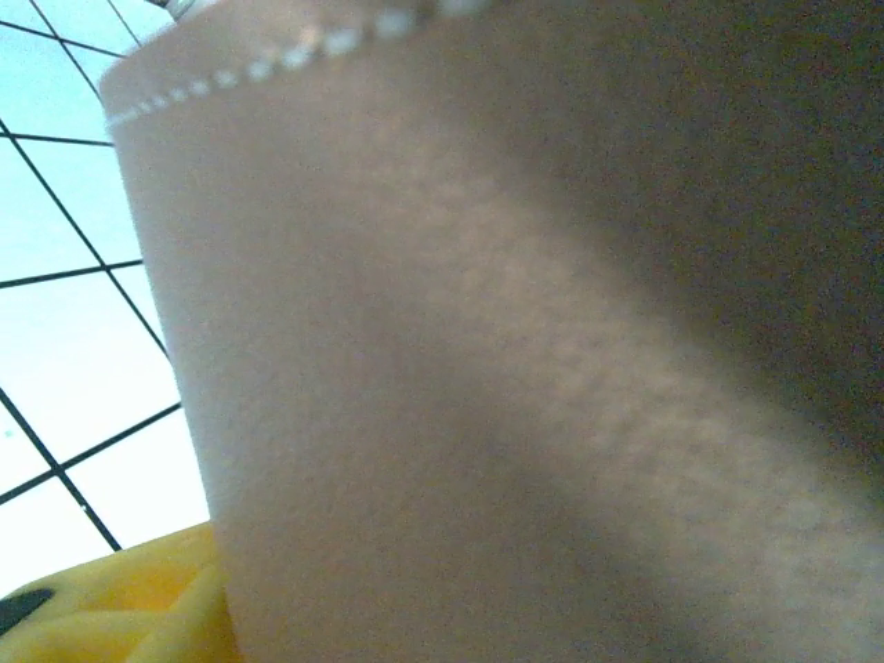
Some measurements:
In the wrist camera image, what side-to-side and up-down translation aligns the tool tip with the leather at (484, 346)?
Right 3 mm and up 51 mm.
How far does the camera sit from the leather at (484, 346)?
Around 46 mm.
